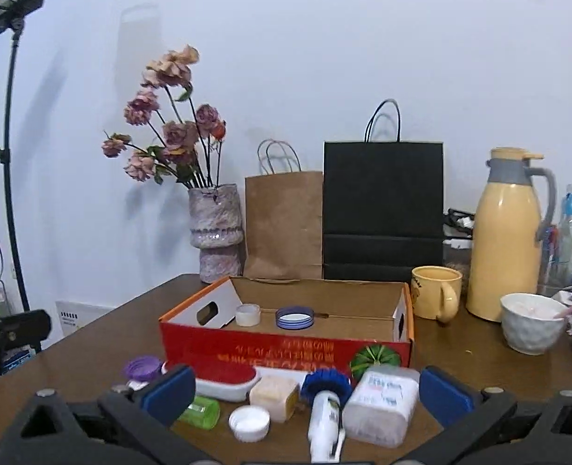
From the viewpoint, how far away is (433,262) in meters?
0.66

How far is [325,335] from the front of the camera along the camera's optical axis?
528 mm

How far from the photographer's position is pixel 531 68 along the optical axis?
0.62 metres

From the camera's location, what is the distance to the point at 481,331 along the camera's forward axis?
0.49m

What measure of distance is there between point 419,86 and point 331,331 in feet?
1.94

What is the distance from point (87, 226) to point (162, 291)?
55.7cm

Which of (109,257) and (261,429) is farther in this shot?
(109,257)

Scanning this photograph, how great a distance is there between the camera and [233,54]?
2.795 ft

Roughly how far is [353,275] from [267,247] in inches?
8.78

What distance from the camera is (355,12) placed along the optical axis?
0.74m

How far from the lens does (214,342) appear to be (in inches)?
16.36

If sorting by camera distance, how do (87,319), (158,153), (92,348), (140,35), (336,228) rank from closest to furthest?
(92,348) < (336,228) < (158,153) < (140,35) < (87,319)

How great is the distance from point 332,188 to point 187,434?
1.811ft

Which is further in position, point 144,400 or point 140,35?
point 140,35

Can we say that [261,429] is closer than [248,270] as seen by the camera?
Yes

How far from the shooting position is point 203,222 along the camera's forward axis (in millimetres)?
808

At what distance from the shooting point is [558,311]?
408mm

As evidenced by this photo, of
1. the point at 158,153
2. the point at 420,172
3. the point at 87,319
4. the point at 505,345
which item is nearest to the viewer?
the point at 505,345

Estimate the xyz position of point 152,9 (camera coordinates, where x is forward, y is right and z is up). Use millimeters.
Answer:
(910, -443, 751)

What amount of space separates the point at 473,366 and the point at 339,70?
27.63 inches

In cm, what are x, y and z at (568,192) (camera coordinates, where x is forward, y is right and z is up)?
(60.9, 64.8, 12.5)

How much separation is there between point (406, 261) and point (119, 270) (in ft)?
3.04

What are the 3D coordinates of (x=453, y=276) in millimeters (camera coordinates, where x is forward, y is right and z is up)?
(589, 311, -74)
